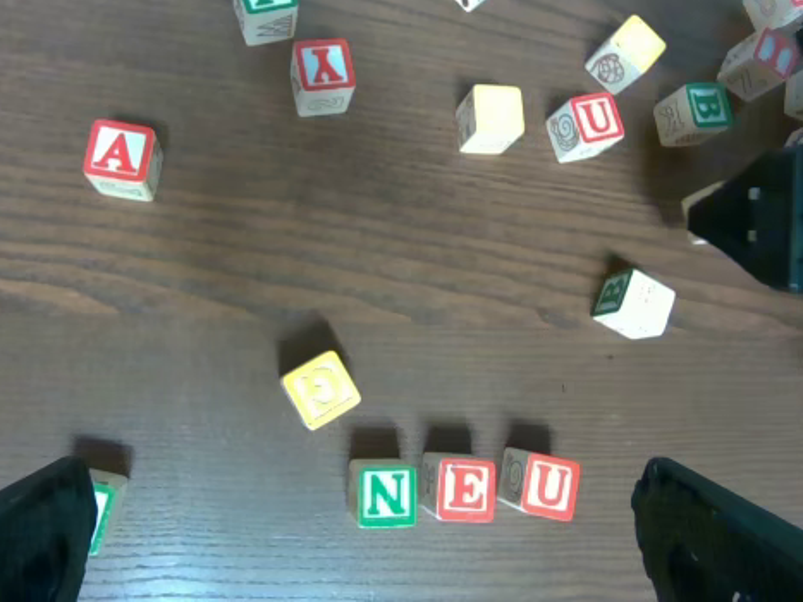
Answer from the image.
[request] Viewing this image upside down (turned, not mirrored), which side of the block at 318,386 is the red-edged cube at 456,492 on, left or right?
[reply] left
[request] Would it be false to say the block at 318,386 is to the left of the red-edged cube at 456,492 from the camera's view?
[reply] no
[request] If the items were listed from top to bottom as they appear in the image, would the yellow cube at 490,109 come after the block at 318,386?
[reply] no
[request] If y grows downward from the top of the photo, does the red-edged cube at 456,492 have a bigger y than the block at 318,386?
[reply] yes
